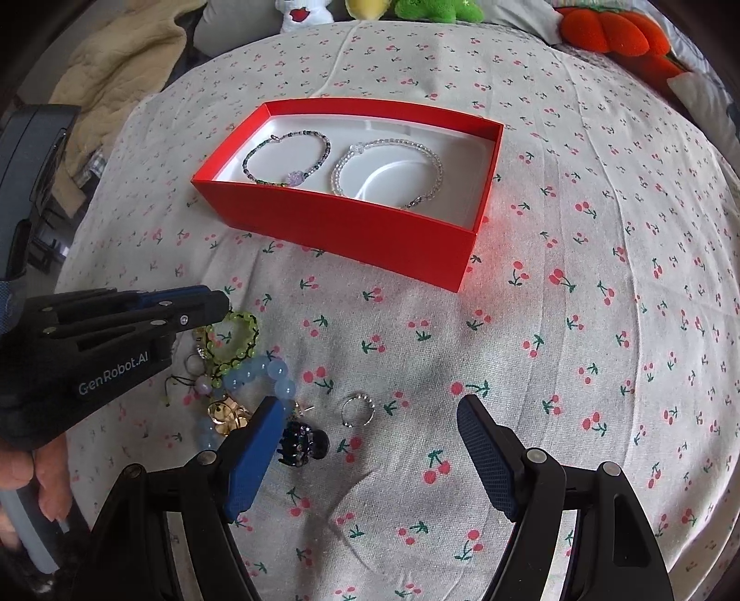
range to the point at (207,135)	24.2 cm
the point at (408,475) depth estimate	12.5 cm
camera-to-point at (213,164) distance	15.3 cm
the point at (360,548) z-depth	10.7 cm
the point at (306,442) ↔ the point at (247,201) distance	13.9 cm
